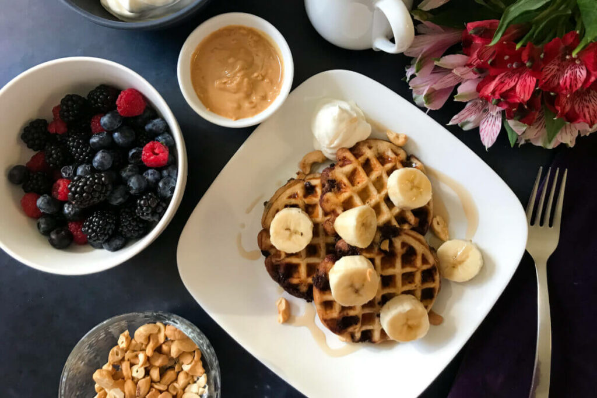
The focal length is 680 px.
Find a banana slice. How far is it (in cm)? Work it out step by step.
Position in the image: (353, 280)
Edge pixels: (352, 255), (354, 305)
Size in pixels = √((354 - 352)² + (305 - 255)²) = 50 px
True size ≈ 3.3 cm
Distance from the camera = focal length × true size / size in pixels = 680 × 3.3 / 50 = 44.9 cm
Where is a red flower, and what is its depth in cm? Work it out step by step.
Position in the image: (511, 74)
Edge pixels: (491, 101), (532, 45)
Size in pixels = √((532 - 491)² + (101 - 45)²) = 69 px
True size ≈ 4.2 cm
Distance from the camera = focal length × true size / size in pixels = 680 × 4.2 / 69 = 41.4 cm
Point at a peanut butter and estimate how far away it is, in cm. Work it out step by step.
Position in the image: (237, 71)
Edge pixels: (224, 27), (249, 116)
Size in pixels = √((249 - 224)² + (116 - 27)²) = 92 px
True size ≈ 6.4 cm
Distance from the camera = focal length × true size / size in pixels = 680 × 6.4 / 92 = 47.3 cm
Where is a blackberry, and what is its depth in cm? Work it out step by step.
Position in the image: (89, 190)
Edge pixels: (69, 197), (109, 182)
Size in pixels = √((109 - 69)² + (197 - 182)²) = 43 px
True size ≈ 2.8 cm
Distance from the camera = focal length × true size / size in pixels = 680 × 2.8 / 43 = 44.3 cm
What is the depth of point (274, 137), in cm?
49.0
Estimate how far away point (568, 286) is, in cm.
49.3
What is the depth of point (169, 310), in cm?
50.6
